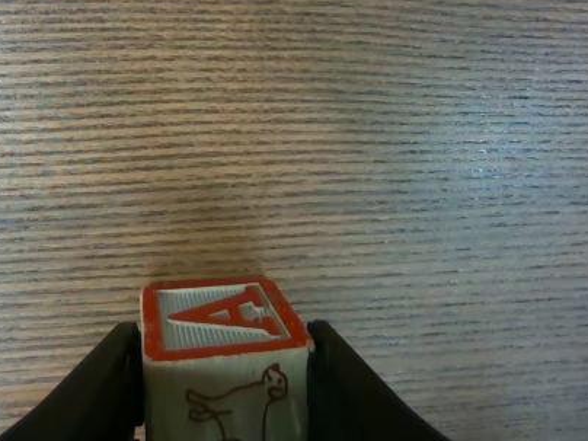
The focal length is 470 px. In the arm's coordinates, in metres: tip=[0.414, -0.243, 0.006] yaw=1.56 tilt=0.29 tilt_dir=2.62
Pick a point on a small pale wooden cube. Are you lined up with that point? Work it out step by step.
Small pale wooden cube: pixel (226, 336)
Where the gripper would land: (221, 346)
Offset right in the image ≈ -0.001 m
Offset up in the image ≈ 0.009 m
Image right, in the arm's axes = (cos(yaw), sin(yaw)) = (cos(1.56), sin(1.56)) = (0.011, 1.000)
Image up, in the arm's axes = (-sin(yaw), cos(yaw)) = (-1.000, 0.011)
Move = offset right × image right + offset up × image up = -0.001 × (0.011, 1.000) + 0.009 × (-1.000, 0.011) = (-0.009, -0.001) m
New position = tip + move = (0.414, -0.243) + (-0.009, -0.001) = (0.405, -0.244) m
Length of the move = √((-0.009)² + (-0.001)²) = 0.009 m
Lined up (within 0.02 m)? 0.009 < 0.02, so yes
